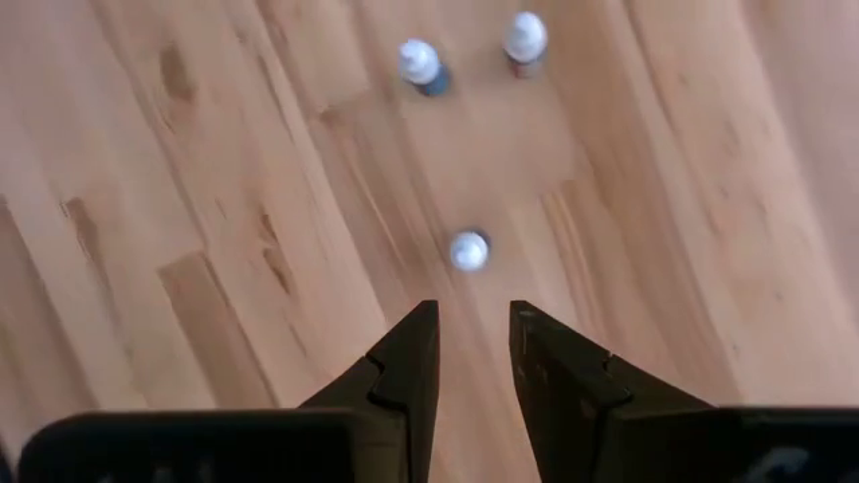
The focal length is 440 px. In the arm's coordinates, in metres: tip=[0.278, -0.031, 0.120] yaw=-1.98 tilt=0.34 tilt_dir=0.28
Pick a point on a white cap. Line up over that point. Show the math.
White cap: pixel (526, 40)
Spot straight below the gripper: (510, 253)
Offset right in the picture: about 0.007 m
Offset up in the picture: about 0.097 m
Picture right, in the arm's axes = (cos(yaw), sin(yaw)) = (cos(-1.98), sin(-1.98)) = (-0.398, -0.917)
Picture up, in the arm's axes = (-sin(yaw), cos(yaw)) = (0.917, -0.398)
Move = offset right * picture right + offset up * picture up = 0.007 * (-0.398, -0.917) + 0.097 * (0.917, -0.398) = (0.086, -0.045) m
New position = tip + move = (0.278, -0.031) + (0.086, -0.045) = (0.364, -0.076) m
Distance to move = sqrt(0.086^2 + (-0.045)^2) = 0.097 m
Already lined up (within 0.02 m)? 0.097 >= 0.02, so no
